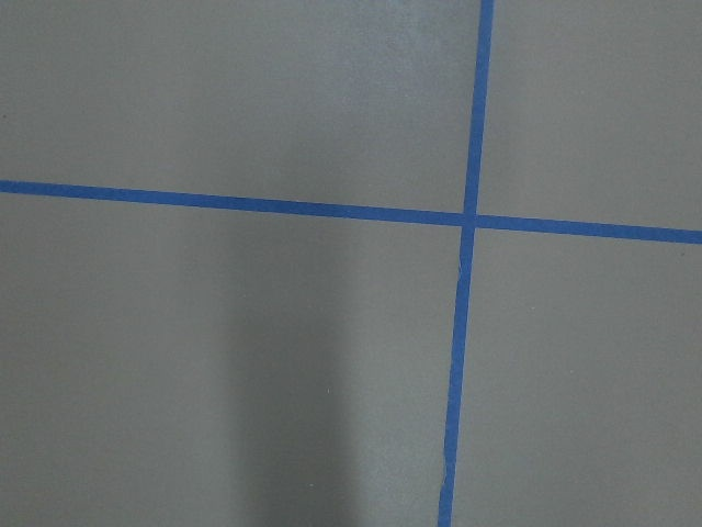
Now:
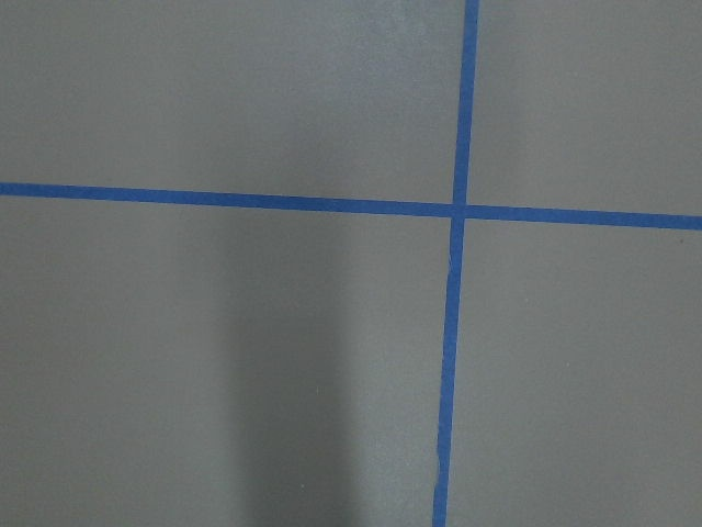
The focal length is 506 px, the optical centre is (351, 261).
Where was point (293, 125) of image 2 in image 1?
[311, 134]
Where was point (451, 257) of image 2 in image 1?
[461, 265]
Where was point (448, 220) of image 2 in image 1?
[458, 228]
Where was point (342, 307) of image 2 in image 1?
[354, 312]
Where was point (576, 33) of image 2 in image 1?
[584, 53]
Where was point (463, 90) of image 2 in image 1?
[475, 105]
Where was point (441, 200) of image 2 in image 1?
[452, 209]
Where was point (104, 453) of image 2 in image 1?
[117, 450]
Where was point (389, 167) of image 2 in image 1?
[403, 177]
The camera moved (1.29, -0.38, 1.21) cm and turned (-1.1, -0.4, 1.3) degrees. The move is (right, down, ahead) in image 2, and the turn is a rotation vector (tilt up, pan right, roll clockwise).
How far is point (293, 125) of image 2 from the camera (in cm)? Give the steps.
In image 1: (311, 134)
Lens distortion: small
With the camera's turn undone = (311, 134) rotated by (1.1, 0.4, -1.3) degrees = (311, 125)
Shift in x = 311 − 293 = 18 px
Pixels from centre = 311 − 351 = -40 px
Depth = (focal length × move right − pixels from centre × move ahead) / shift = (506 × 1.29 − (-40) × 1.21) / 18 = (652.74 − (-48.4)) / 18 = 701.14 / 18 = 39.0 cm
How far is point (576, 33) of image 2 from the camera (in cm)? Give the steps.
In image 1: (584, 53)
Lens distortion: small
With the camera's turn undone = (584, 53) rotated by (1.1, 0.4, -1.3) degrees = (585, 36)
Shift in x = 585 − 576 = 9 px, too small to triangulate
Estimated depth ≈ 37.2 cm
